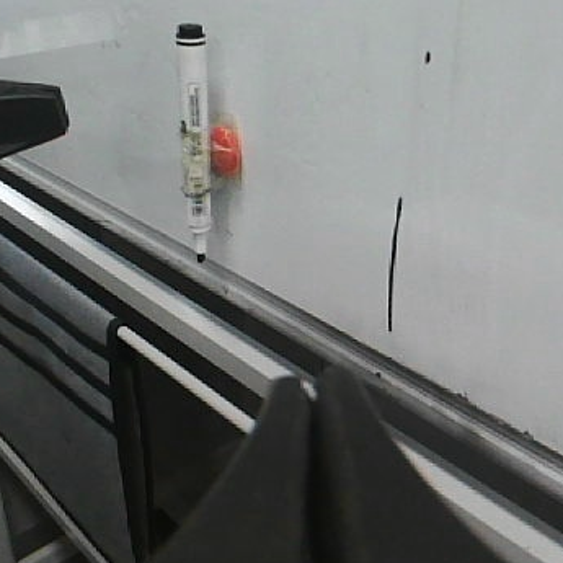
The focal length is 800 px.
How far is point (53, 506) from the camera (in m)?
0.883
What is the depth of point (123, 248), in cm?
58.5
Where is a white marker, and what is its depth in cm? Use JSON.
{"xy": [191, 39], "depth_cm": 40.4}
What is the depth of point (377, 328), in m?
0.390
